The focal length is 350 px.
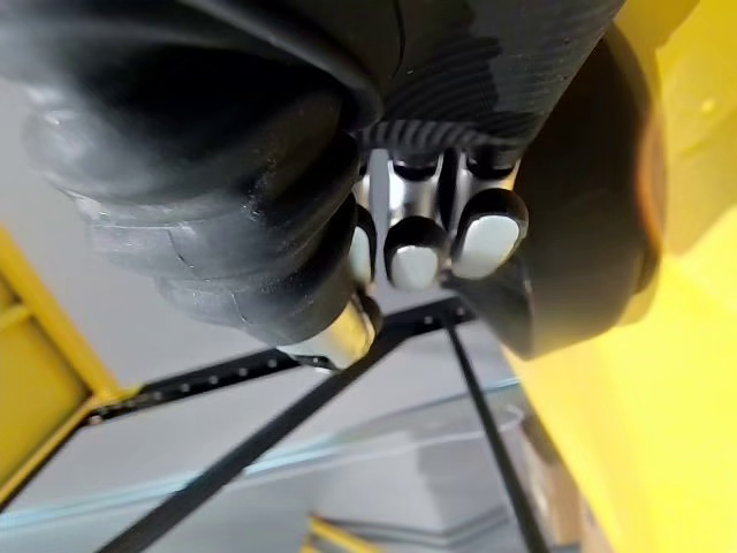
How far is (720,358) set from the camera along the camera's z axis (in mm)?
113

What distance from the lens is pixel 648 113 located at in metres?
0.110

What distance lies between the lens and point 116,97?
0.040 metres

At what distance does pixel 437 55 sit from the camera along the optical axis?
0.062 metres

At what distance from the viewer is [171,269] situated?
6.0 centimetres

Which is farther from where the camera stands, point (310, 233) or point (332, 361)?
point (332, 361)

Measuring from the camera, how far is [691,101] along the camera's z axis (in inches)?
3.79

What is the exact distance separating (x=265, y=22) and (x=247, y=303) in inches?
1.81

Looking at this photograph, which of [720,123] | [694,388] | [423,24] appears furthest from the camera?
[694,388]

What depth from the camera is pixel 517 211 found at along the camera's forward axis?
0.097 meters

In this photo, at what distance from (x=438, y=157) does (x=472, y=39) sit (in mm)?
40

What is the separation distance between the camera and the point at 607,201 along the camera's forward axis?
0.129 m

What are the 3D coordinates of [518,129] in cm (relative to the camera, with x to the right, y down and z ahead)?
(3.8, -3.8, 8.2)

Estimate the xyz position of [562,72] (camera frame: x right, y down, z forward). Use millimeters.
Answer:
(41, -45, 70)

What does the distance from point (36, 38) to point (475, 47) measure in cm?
6.3

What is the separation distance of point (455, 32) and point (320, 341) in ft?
0.241

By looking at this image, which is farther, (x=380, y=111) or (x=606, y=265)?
(x=606, y=265)

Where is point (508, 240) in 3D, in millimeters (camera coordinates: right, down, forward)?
(44, -15, 103)

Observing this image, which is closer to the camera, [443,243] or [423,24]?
[423,24]

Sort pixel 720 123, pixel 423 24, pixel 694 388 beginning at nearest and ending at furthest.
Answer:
pixel 423 24, pixel 720 123, pixel 694 388

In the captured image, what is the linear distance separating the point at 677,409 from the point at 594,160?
106mm

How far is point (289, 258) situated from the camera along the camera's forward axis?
0.064 m

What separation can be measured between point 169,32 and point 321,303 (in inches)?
2.13
